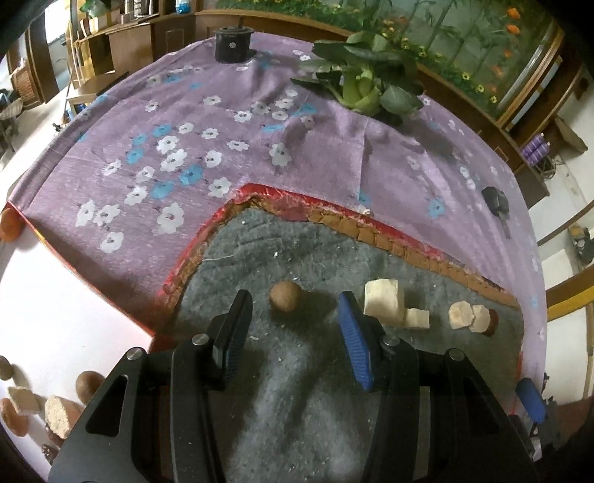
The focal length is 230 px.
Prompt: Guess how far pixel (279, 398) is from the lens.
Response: 112 mm

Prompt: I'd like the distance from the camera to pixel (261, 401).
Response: 110 mm

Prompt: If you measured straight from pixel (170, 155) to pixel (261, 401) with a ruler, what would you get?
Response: 209 mm

